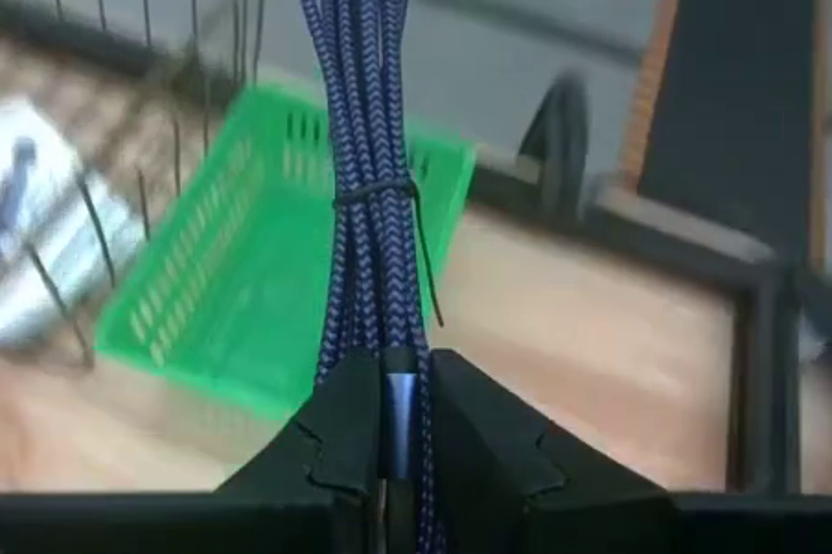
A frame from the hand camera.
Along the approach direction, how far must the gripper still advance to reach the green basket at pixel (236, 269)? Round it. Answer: 18 cm
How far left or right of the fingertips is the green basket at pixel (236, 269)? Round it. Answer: left by 6 cm
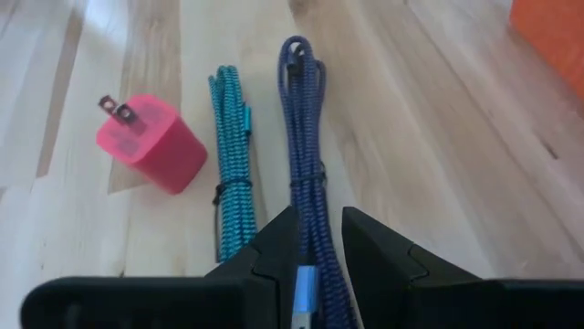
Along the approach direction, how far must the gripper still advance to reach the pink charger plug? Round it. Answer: 3 cm
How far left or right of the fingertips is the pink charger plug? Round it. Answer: left by 7 cm
